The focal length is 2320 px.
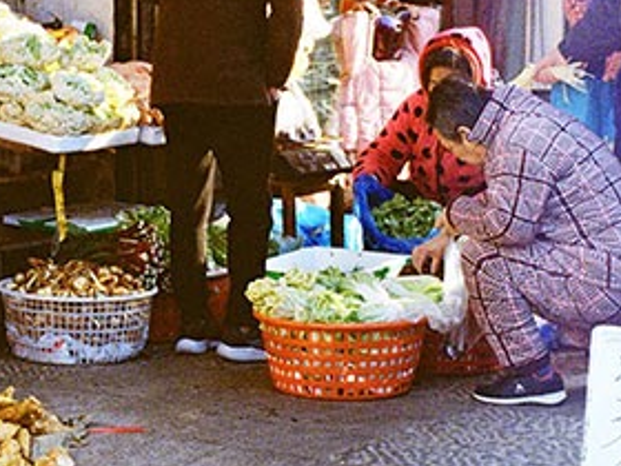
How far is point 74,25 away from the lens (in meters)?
11.7

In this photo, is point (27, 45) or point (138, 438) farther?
point (27, 45)

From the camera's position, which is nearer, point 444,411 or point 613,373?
point 613,373

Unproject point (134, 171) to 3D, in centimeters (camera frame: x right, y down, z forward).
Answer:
(-87, -30, 1141)

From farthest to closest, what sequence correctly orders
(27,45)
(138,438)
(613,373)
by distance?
(27,45), (138,438), (613,373)

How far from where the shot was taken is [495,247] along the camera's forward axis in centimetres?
939

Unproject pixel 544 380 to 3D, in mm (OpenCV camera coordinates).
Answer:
(946, 598, 9516)

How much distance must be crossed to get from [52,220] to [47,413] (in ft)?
6.49

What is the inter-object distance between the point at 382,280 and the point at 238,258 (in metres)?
0.69

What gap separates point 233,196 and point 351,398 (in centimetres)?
117

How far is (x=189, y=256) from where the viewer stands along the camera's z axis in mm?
10286

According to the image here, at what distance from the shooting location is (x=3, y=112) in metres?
10.4

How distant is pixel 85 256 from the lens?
10324 mm

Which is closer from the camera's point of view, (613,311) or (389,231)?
(613,311)

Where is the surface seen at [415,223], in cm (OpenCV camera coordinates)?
(51, -5, 1135)

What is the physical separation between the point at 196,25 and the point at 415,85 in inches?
127

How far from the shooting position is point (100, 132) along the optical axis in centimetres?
1055

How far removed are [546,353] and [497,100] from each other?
1090 millimetres

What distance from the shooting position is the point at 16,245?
10628mm

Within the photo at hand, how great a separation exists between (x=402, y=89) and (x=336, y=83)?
45 centimetres

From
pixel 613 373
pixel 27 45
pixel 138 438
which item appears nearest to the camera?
pixel 613 373

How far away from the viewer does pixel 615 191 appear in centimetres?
931

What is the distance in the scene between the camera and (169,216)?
10489 mm
